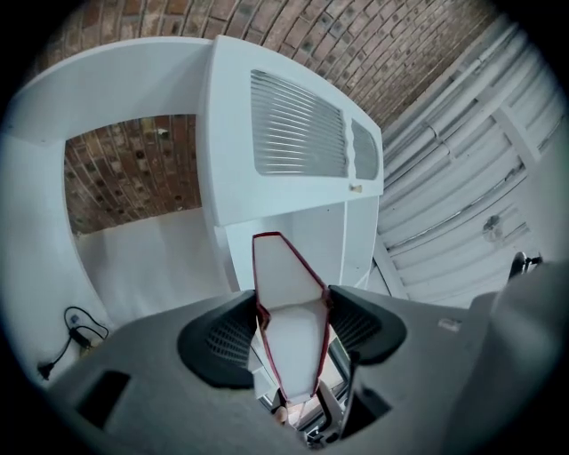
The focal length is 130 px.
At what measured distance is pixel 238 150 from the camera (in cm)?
15.1

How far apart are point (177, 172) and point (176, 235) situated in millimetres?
382

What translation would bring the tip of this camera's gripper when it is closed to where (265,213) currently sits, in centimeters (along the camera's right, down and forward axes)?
(-3.8, -7.0, 7.8)

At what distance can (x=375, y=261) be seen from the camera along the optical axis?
1.366 m

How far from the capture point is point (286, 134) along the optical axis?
19.9cm

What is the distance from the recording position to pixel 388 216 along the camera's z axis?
4.443 ft

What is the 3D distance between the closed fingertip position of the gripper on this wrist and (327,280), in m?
0.405

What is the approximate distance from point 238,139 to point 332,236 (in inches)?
14.24

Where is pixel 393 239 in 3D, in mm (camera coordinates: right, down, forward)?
(1284, 171, 1358)

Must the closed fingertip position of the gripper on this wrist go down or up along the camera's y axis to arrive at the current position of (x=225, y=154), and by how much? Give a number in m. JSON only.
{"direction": "up", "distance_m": 0.139}

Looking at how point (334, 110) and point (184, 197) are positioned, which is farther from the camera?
point (184, 197)

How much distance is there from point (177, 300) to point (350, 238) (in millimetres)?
978

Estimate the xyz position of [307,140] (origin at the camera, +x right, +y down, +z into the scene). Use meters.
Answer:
(0.039, -0.159, 0.227)

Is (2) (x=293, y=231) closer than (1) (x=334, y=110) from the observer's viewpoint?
No

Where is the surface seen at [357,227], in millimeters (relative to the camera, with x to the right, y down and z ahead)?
(359, 13, 628)

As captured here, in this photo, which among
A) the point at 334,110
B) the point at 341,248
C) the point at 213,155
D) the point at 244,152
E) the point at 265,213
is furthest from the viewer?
the point at 341,248

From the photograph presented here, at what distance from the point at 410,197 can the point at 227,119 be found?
1.737 meters

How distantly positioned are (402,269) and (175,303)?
2136 mm

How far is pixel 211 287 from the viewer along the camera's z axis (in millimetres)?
648

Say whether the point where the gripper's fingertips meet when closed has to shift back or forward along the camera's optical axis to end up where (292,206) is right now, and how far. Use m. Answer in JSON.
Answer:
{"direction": "forward", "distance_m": 0.105}

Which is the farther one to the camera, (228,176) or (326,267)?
(326,267)

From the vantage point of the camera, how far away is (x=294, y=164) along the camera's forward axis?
0.705 ft

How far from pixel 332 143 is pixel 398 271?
71.73 inches

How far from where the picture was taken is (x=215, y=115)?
0.407 ft

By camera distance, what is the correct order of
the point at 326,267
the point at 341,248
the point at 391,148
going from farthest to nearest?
the point at 391,148 > the point at 326,267 > the point at 341,248

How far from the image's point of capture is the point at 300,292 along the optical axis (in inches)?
3.27

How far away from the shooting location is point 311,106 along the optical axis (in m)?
0.218
